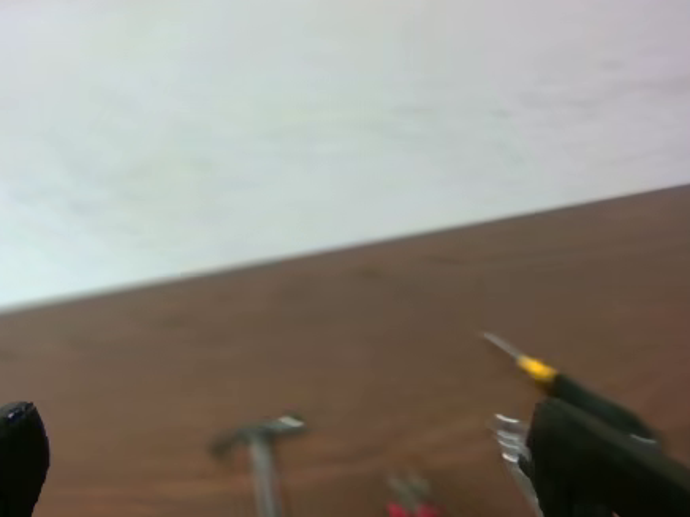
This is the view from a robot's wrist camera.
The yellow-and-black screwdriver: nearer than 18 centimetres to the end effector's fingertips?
nope
